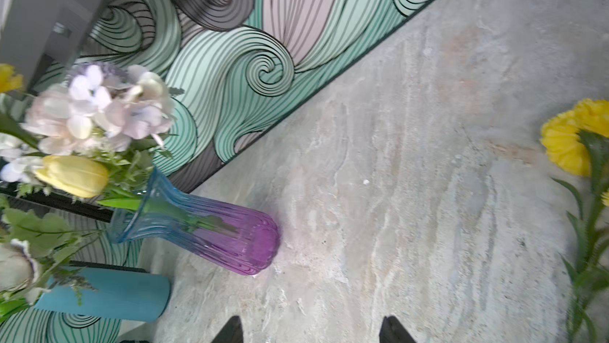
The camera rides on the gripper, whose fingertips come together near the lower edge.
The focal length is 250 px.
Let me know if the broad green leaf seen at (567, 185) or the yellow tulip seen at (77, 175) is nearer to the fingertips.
the yellow tulip
